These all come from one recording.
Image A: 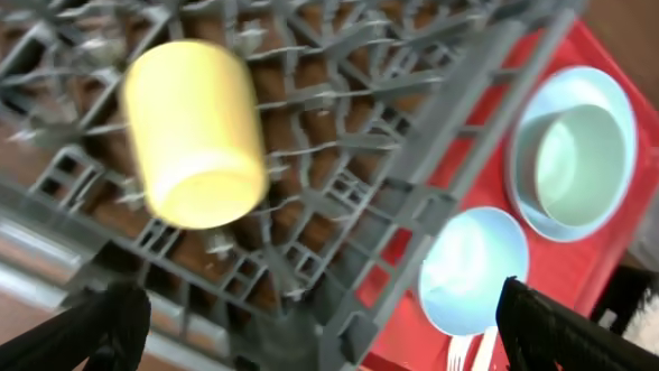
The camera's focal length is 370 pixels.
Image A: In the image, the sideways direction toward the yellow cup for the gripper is left.
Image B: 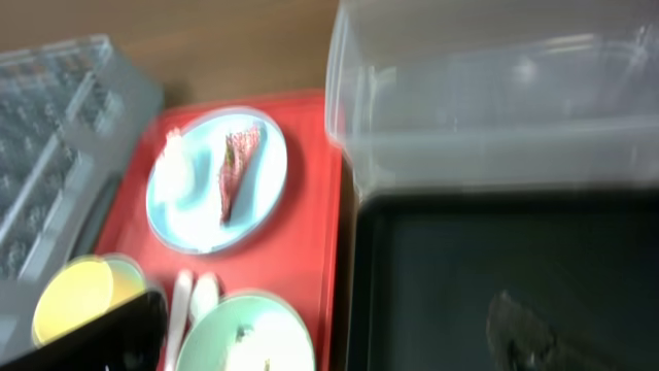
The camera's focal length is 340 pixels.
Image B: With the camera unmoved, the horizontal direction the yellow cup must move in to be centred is right.
